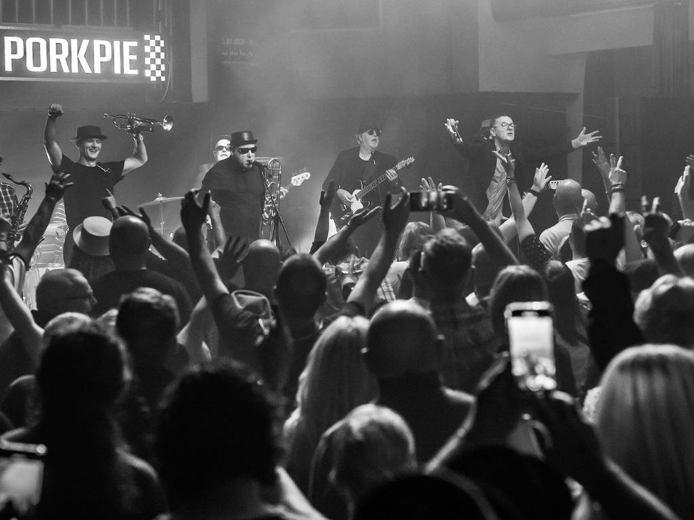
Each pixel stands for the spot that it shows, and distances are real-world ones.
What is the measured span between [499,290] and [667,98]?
22.3 ft

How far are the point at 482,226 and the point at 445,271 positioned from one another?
27.6 inches

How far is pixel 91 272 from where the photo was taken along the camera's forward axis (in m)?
5.79

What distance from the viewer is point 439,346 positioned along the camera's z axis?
272 cm

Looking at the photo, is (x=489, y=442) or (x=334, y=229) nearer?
(x=489, y=442)

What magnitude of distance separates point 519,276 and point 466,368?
36 centimetres

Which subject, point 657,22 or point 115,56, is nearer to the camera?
point 657,22

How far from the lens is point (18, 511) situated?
179 cm

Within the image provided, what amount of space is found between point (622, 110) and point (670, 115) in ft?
1.43

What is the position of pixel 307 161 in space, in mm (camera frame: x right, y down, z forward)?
(-496, -1246, 13844)

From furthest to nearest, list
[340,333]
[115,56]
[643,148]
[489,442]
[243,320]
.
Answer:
[115,56]
[643,148]
[243,320]
[340,333]
[489,442]

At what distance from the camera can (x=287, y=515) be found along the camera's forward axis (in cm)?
176

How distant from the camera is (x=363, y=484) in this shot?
2.11 m

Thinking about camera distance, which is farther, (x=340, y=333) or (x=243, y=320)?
(x=243, y=320)

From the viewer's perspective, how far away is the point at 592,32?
13325mm

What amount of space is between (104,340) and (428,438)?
87 cm

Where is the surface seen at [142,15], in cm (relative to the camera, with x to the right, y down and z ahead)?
(-251, -300, 1333)

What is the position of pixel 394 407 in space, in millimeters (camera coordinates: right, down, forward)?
(117, 361, 2679)

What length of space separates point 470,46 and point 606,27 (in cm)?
167

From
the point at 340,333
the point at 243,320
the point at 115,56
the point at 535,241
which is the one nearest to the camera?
the point at 340,333

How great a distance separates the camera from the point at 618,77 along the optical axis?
535 inches

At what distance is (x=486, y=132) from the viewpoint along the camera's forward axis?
41.0 ft

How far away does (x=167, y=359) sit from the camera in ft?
10.6
